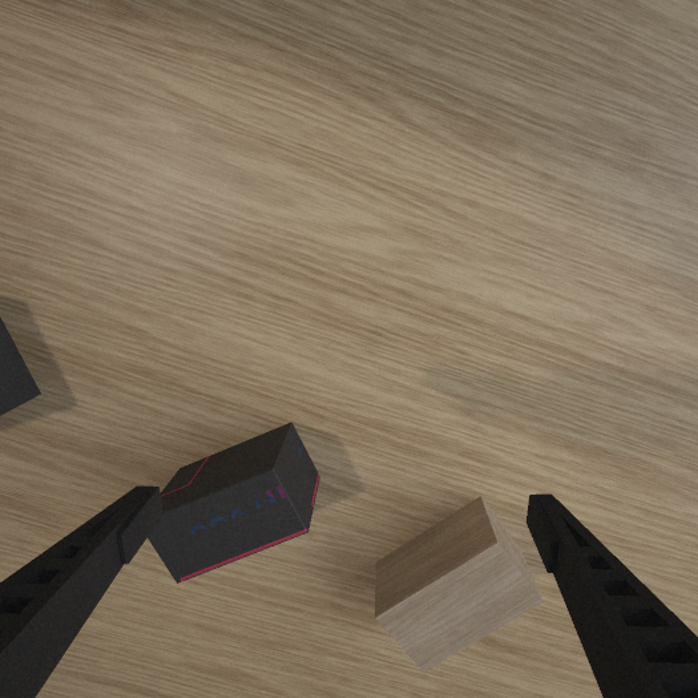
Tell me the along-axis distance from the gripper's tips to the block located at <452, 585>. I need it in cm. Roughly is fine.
12
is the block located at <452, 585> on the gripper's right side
Yes.
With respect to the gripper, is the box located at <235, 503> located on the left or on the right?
left
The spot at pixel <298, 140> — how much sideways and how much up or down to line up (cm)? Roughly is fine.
4 to the left; 11 up
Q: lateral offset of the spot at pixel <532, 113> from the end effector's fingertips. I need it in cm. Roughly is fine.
9 to the right
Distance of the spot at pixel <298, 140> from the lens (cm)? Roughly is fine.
28
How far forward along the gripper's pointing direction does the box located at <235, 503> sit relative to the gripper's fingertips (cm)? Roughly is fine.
11
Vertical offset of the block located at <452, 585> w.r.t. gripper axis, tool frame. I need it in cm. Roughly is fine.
14 down
